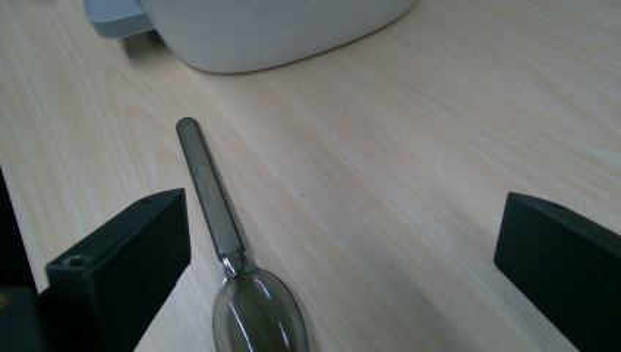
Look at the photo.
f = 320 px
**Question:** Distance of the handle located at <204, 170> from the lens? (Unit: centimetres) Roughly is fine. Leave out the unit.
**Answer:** 15

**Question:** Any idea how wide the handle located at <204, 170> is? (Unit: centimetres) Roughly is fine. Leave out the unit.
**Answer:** 1

